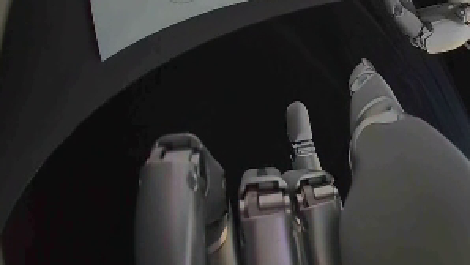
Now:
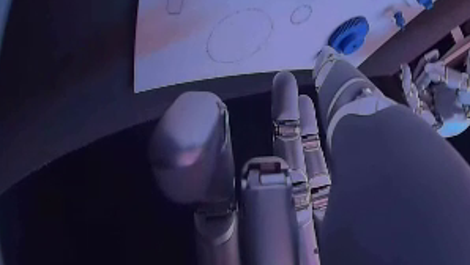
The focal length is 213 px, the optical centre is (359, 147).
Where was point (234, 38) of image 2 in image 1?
out of view
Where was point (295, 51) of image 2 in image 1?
out of view
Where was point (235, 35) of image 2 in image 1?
out of view
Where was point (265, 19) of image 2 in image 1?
out of view
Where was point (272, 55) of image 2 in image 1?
out of view
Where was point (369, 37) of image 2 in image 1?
out of view
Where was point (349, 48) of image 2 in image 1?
out of view
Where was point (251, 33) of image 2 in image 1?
out of view
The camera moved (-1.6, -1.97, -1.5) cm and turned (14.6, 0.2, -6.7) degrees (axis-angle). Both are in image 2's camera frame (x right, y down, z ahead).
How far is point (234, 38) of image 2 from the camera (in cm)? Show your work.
In image 1: out of view, so can't triangulate
Estimated depth ≈ 16.2 cm
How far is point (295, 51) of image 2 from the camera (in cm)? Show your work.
In image 1: out of view, so can't triangulate
Estimated depth ≈ 24.8 cm
